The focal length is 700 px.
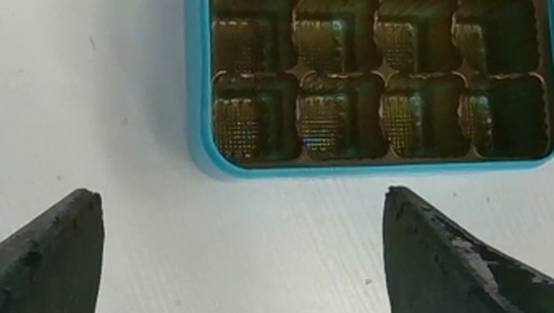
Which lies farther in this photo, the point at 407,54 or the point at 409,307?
the point at 407,54

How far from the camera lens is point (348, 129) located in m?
0.349

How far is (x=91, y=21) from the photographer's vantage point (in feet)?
1.168

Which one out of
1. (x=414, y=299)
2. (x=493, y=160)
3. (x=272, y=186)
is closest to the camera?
(x=414, y=299)

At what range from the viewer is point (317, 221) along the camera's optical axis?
1.241 feet

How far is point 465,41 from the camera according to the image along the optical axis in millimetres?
368

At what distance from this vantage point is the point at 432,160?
0.337m

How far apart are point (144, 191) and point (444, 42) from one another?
0.173 m

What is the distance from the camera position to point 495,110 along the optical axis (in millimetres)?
363

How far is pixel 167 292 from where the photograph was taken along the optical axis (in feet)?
1.172

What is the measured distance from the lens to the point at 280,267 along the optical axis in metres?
0.372

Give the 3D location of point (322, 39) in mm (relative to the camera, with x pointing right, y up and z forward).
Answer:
(22, 59, 351)

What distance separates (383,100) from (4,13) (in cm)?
19.8

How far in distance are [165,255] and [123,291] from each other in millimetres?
27

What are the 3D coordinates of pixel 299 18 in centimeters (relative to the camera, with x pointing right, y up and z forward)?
(1.1, 6.9, 34.7)

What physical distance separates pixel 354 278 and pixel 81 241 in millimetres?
271

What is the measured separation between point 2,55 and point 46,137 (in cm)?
4.7

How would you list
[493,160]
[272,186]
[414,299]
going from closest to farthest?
[414,299]
[493,160]
[272,186]

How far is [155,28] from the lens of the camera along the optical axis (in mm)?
364

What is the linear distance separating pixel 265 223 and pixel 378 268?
2.65 inches

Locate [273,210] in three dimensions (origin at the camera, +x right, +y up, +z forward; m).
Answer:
(-0.002, -0.028, 0.373)

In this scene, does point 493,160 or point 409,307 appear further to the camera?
point 493,160

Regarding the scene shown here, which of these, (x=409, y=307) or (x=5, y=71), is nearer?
(x=409, y=307)
